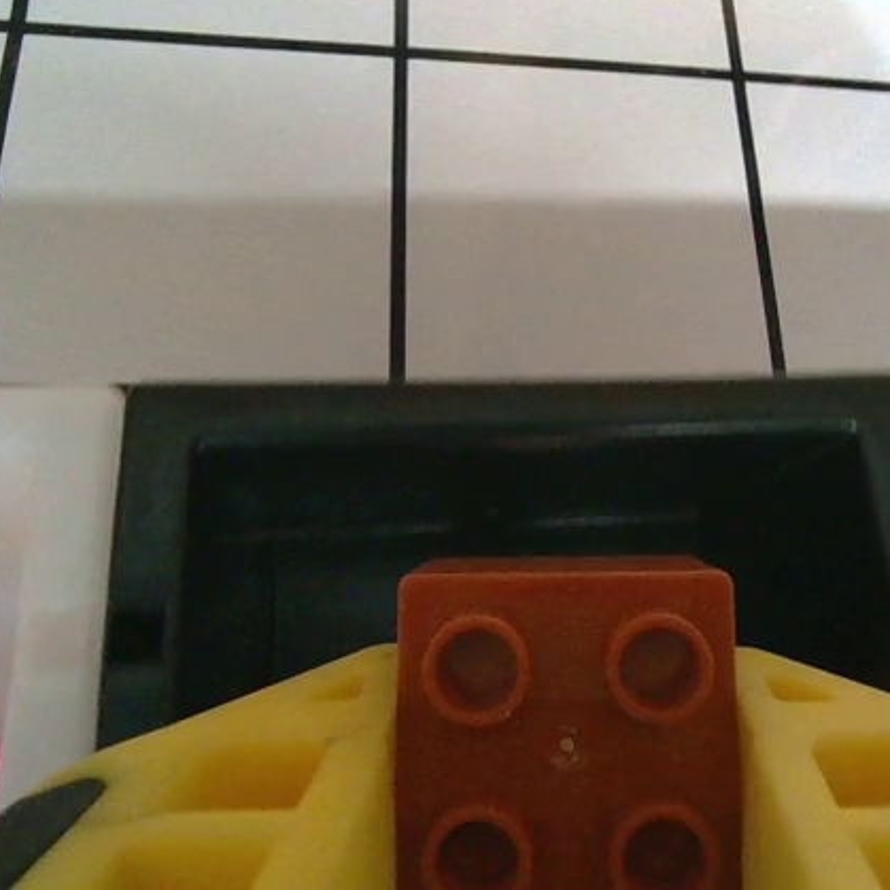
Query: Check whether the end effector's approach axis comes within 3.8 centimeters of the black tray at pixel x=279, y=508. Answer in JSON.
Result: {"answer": false}
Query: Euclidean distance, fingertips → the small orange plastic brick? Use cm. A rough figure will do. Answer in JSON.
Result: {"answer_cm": 2}
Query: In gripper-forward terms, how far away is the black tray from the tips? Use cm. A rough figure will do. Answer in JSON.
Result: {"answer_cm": 5}
